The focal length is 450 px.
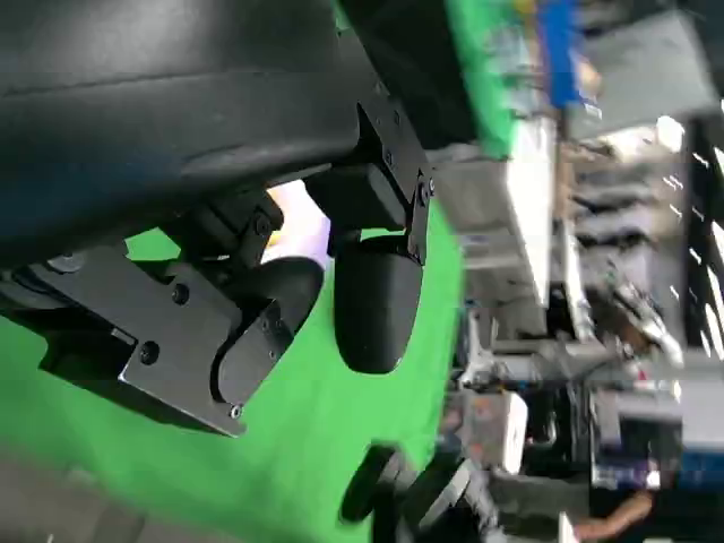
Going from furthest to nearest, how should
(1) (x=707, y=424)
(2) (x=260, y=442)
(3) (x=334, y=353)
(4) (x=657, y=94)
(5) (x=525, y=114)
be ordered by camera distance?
(1) (x=707, y=424) → (4) (x=657, y=94) → (5) (x=525, y=114) → (3) (x=334, y=353) → (2) (x=260, y=442)

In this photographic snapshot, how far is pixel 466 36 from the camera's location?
3.032 feet

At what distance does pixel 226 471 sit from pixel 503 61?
984 mm

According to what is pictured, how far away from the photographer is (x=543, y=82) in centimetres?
106.5

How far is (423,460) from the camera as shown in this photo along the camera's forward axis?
69.2 cm

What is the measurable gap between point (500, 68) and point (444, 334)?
2.058ft

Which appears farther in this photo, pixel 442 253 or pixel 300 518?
pixel 442 253

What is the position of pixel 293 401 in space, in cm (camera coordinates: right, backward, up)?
(-7.5, -44.6, -12.9)

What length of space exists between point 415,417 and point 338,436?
209 millimetres

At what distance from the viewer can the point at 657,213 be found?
321.7 centimetres

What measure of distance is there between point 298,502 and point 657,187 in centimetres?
361.5

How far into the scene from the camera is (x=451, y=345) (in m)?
0.847

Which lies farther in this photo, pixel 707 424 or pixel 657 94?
pixel 707 424

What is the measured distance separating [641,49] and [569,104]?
85.7cm

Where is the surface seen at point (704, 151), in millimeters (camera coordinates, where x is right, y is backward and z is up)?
(2336, -3060, 854)

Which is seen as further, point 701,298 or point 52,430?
point 701,298

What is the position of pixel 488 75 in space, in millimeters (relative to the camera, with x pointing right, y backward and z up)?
(265, -980, 440)

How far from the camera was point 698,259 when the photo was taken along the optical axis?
10.203ft

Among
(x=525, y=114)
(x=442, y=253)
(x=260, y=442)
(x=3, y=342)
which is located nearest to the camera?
(x=3, y=342)

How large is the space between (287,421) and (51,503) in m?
0.915

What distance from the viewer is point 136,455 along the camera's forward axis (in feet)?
0.991

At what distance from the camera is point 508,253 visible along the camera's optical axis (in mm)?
1548

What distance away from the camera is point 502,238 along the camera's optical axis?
1.498 metres
